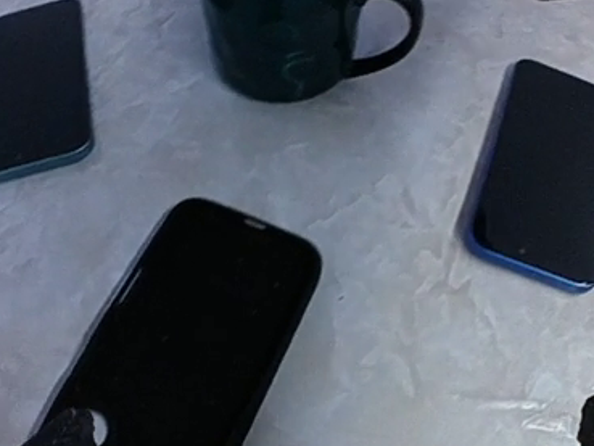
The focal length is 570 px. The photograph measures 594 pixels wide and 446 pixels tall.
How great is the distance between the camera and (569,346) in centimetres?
23.7

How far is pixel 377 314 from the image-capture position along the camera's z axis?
0.816ft

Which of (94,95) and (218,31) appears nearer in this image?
(218,31)

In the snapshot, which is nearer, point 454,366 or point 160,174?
point 454,366

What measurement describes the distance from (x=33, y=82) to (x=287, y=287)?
0.655 ft

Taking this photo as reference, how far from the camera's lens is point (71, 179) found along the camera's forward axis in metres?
0.285

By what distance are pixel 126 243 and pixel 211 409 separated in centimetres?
9.2

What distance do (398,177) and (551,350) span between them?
0.376 feet

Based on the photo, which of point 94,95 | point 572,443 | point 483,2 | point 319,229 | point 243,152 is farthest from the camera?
point 483,2

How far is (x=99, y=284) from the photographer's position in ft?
0.838

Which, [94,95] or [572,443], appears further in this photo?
[94,95]

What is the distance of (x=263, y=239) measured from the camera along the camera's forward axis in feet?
0.859

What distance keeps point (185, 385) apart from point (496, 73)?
0.252 meters

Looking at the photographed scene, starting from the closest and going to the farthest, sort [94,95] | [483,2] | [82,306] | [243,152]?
[82,306] → [243,152] → [94,95] → [483,2]

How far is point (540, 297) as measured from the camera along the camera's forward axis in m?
0.251

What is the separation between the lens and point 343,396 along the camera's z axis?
23.0 centimetres

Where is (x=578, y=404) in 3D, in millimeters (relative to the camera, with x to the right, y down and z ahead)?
(123, 84, 224)

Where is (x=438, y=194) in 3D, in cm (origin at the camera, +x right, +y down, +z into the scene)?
(7.1, -1.4, 28.1)

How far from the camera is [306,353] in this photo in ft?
0.788

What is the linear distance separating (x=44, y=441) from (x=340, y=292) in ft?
0.592

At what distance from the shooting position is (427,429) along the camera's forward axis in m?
0.222

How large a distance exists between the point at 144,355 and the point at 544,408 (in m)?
0.174

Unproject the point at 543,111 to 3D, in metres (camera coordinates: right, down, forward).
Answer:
(0.140, -0.062, 0.299)
